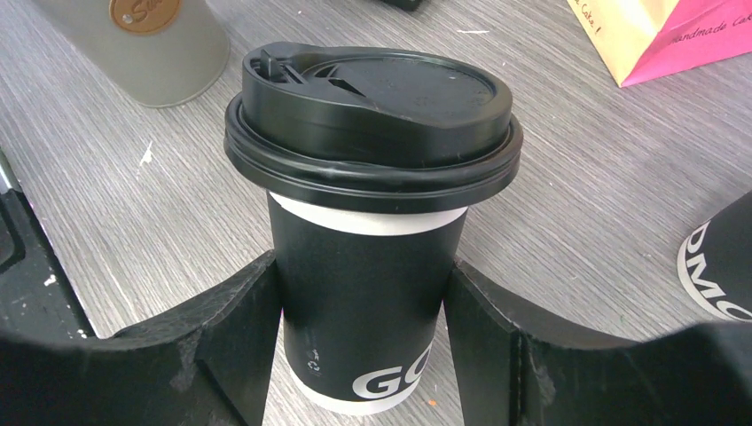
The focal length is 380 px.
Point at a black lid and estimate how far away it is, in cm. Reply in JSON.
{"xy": [372, 129], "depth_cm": 8.3}
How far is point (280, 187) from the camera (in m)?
0.09
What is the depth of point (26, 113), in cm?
35.8
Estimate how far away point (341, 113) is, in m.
0.08
